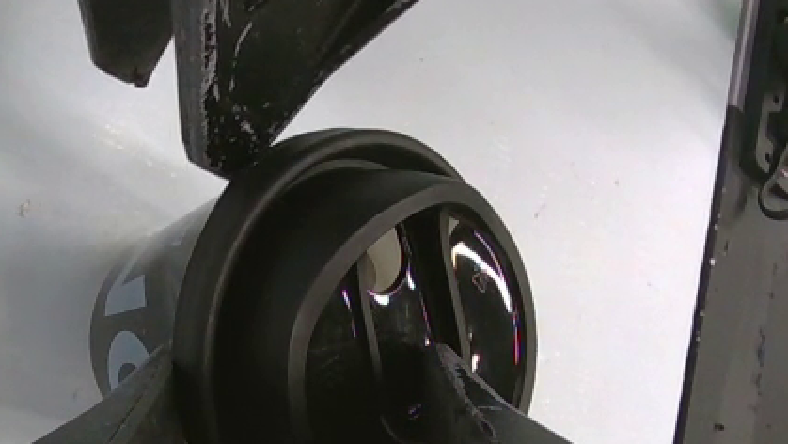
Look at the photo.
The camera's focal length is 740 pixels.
| hand lateral shift for the round black sip lid at (x=346, y=254) | 0.8 centimeters right |
